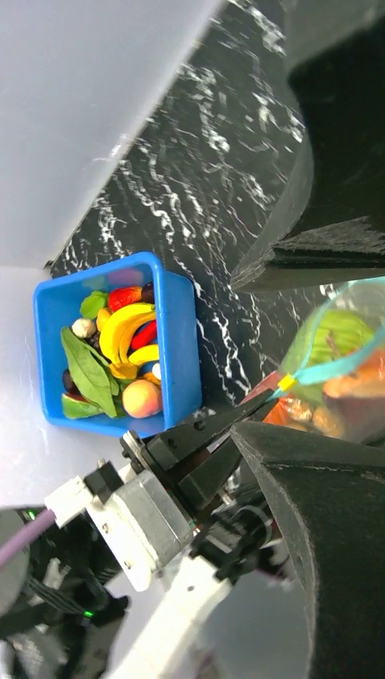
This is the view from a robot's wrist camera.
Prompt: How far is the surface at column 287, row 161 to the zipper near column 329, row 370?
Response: About 38.9 cm, straight-line.

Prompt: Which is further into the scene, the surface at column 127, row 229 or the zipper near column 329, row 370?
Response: The surface at column 127, row 229.

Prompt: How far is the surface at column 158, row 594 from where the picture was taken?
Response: It's about 72.5 cm away.

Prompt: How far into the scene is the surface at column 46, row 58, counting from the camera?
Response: 55.5 cm, roughly.

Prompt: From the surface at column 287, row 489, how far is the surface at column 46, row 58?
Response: Around 72.8 cm, point to point.

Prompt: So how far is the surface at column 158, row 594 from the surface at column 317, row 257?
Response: roughly 85.7 cm

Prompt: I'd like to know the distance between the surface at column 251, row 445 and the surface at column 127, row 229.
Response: About 70.5 cm, straight-line.

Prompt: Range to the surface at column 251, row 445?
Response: Depth: 11.9 cm.

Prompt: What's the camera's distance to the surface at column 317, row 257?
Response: It's roughly 8.4 cm from the lens.

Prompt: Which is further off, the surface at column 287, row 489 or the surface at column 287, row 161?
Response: The surface at column 287, row 161 is more distant.

